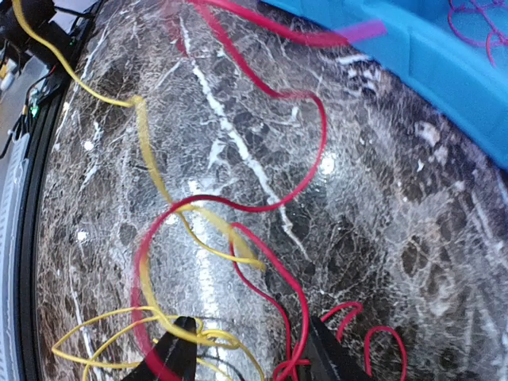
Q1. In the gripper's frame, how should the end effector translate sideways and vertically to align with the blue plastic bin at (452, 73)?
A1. Right: 9 centimeters, up: 10 centimeters.

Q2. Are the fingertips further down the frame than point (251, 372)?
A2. No.

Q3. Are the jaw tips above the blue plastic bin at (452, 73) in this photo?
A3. No.

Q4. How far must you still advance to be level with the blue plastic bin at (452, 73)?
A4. 4 centimeters.

